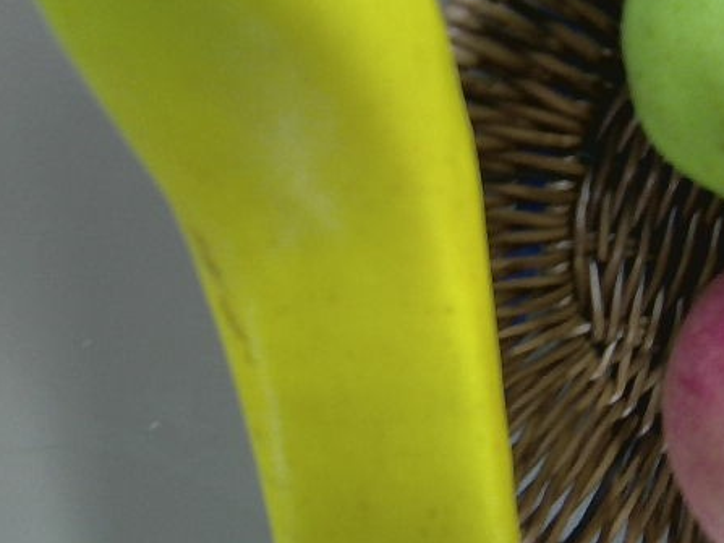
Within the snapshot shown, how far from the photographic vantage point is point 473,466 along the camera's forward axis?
0.527 ft

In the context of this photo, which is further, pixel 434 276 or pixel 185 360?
pixel 185 360

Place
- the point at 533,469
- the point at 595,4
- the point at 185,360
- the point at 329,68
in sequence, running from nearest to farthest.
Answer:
the point at 329,68
the point at 595,4
the point at 533,469
the point at 185,360

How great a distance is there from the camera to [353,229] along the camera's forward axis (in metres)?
0.16

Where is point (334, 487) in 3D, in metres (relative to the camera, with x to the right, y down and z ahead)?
(-0.006, 0.047, 0.161)

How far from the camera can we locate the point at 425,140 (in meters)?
0.16

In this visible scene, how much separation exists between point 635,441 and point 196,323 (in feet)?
0.43

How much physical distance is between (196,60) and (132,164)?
0.221 ft

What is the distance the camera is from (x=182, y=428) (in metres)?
0.23

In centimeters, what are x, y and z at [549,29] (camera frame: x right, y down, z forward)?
(4.6, -5.9, 18.6)

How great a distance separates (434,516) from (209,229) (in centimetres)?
7.9

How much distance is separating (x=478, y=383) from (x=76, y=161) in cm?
12.9

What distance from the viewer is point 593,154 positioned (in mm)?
195

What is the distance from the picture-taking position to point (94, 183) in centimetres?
21.3

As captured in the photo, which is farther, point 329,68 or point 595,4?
point 595,4

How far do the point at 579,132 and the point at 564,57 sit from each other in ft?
0.06

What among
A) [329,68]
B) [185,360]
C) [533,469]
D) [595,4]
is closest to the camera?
[329,68]

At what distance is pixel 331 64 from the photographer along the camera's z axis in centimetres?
14.9

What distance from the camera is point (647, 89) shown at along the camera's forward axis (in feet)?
0.48

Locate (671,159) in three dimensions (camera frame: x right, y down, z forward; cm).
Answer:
(6.3, -2.3, 15.4)

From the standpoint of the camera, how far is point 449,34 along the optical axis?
18.6cm

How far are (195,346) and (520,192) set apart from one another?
106 mm
